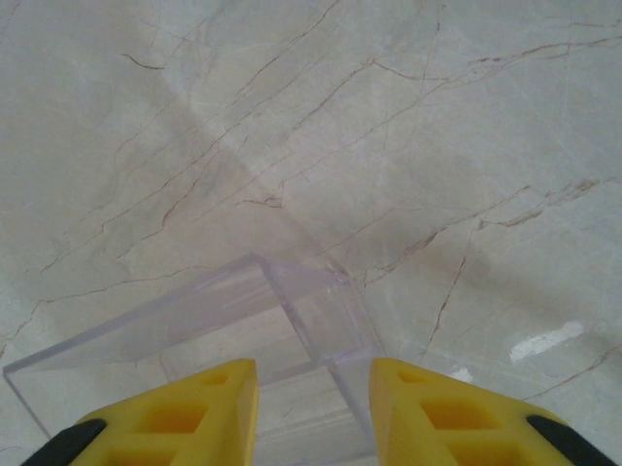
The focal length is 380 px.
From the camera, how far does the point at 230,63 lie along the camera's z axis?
154mm

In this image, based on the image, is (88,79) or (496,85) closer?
(496,85)

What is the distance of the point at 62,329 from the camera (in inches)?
7.79

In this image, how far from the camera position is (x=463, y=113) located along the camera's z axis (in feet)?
0.434

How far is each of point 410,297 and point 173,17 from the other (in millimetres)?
150

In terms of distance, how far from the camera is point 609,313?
127mm

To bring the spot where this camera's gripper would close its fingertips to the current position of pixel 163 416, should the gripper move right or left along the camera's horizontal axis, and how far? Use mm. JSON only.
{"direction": "left", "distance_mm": 28}

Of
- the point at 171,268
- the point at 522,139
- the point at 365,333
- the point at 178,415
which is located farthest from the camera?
the point at 171,268

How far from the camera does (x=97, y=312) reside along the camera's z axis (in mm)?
190

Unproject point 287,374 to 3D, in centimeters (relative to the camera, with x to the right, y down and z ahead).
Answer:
(-0.8, 6.0, 16.3)

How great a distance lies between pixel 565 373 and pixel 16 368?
0.266m

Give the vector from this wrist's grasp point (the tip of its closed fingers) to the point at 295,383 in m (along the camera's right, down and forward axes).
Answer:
(-0.006, 0.029, 0.070)

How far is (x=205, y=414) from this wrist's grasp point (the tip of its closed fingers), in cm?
3.3

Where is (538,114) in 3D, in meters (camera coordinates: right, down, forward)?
(0.077, -0.040, 0.126)

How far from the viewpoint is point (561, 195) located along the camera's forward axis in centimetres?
12.7

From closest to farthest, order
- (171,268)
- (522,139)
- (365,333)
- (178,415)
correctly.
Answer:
(178,415) < (522,139) < (365,333) < (171,268)

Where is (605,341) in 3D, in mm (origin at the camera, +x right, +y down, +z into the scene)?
(101, 36, 128)

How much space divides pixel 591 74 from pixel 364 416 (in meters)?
0.146

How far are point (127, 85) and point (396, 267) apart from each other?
0.462ft

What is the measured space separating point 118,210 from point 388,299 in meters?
0.130

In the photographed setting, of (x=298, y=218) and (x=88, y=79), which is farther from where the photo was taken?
(x=88, y=79)

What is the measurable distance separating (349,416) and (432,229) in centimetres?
8.5

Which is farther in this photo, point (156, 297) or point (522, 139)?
point (156, 297)

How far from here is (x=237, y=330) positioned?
16.8 cm

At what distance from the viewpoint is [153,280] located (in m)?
0.178

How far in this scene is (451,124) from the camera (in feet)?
0.439

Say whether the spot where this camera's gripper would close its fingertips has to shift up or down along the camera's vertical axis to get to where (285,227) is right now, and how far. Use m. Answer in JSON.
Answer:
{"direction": "up", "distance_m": 0.038}
